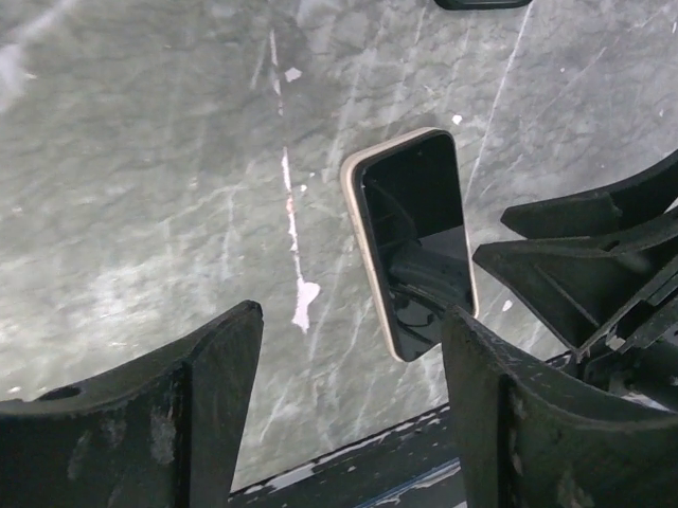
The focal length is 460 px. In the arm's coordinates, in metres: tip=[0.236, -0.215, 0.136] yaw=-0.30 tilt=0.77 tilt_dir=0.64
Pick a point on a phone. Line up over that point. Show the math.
Phone: at (398, 175)
Where the gripper would land: (246, 232)
Error right in the image: about 0.081 m
Error up in the image: about 0.029 m
Image right, in the arm's axes = (cos(yaw), sin(yaw)) = (cos(-0.30), sin(-0.30)) = (0.955, -0.296)
Image up, in the arm's axes = (-sin(yaw), cos(yaw)) = (0.296, 0.955)
Move = error right * image right + error up * image up = 0.081 * (0.955, -0.296) + 0.029 * (0.296, 0.955) = (0.086, 0.004) m
Goal = tip + move = (0.236, -0.215) + (0.086, 0.004) = (0.322, -0.211) m
Distance to move = sqrt(0.086^2 + 0.004^2) = 0.086 m
Lined up before the move (within 0.02 m)? 0.086 >= 0.02, so no
